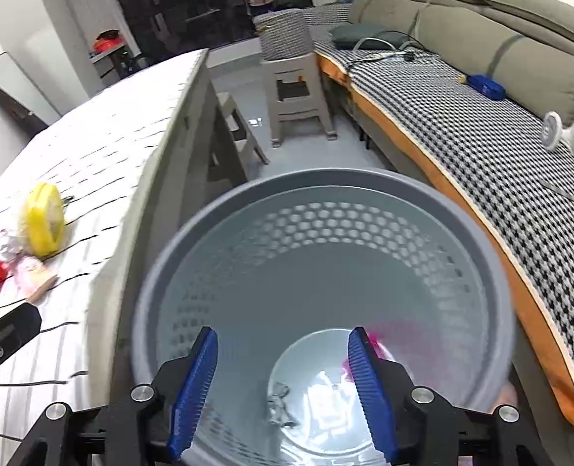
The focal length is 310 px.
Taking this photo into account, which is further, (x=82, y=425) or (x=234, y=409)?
(x=234, y=409)

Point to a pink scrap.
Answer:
(375, 341)

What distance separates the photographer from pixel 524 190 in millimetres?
540

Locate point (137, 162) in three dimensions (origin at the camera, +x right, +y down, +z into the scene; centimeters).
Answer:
(-17.5, -8.7, 32.3)

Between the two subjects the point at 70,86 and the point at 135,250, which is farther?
the point at 70,86

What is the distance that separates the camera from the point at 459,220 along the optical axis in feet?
0.67

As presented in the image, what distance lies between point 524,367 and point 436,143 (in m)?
0.62

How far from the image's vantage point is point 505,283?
0.519ft

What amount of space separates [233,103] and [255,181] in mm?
1182

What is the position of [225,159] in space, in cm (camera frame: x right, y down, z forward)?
(-23.7, -28.8, 114.1)

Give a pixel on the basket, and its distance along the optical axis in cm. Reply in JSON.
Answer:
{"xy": [321, 250], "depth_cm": 33.0}

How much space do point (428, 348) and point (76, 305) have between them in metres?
0.31

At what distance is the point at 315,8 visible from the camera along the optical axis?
227.7 cm

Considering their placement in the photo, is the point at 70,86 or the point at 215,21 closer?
the point at 70,86

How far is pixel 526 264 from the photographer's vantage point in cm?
46.8

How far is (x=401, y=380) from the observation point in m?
0.08

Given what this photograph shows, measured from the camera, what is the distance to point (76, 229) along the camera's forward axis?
26.5 centimetres

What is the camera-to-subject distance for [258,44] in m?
3.21

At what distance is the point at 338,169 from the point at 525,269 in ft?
1.60
